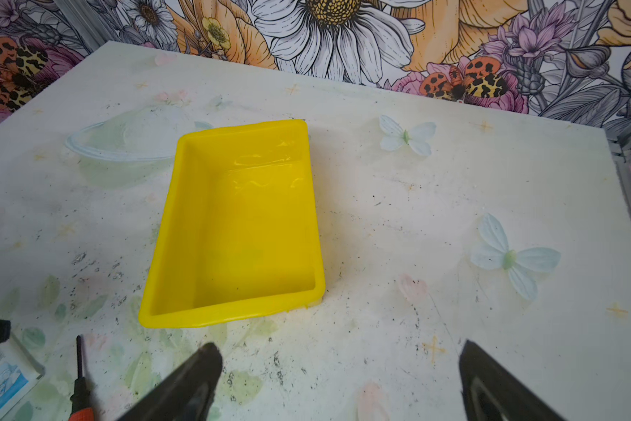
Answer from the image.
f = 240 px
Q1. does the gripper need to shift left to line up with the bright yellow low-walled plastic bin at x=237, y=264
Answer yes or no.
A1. Yes.

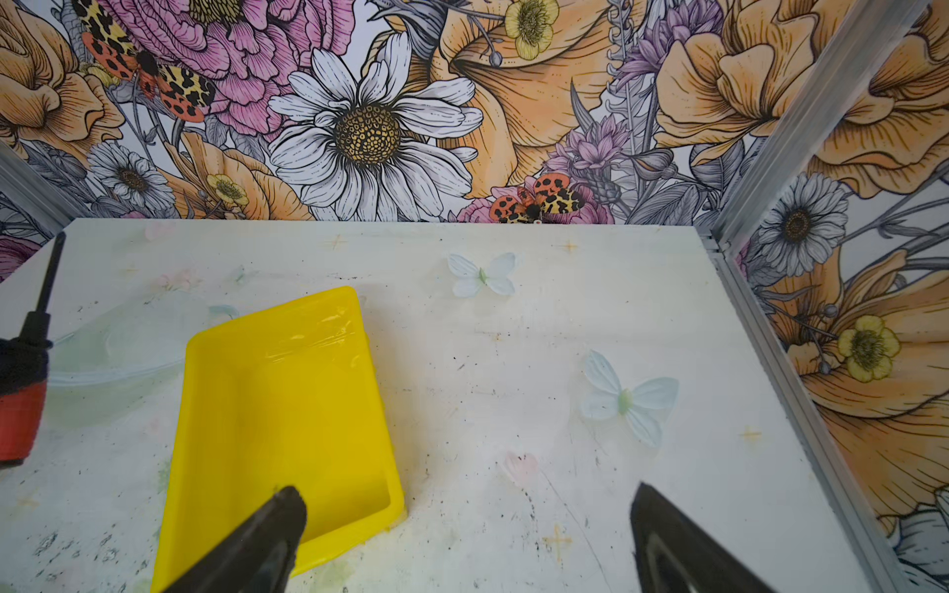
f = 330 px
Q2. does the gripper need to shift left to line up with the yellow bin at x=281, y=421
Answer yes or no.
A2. Yes.

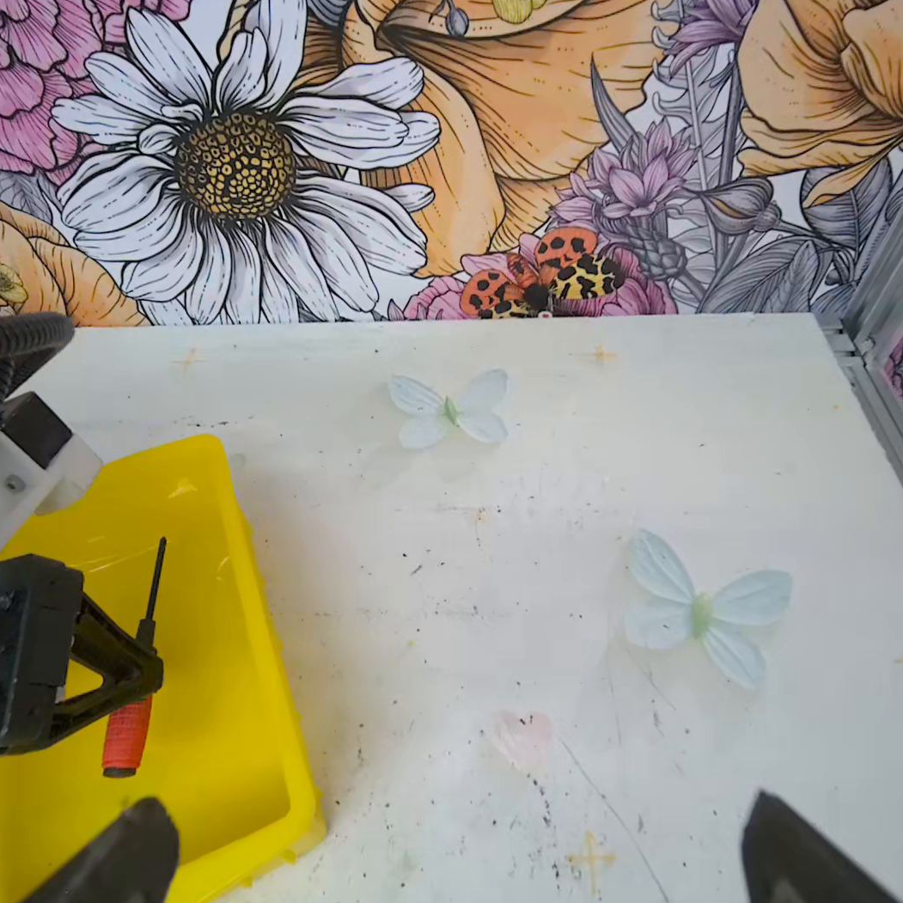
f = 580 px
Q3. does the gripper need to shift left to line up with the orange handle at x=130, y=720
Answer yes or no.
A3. Yes.

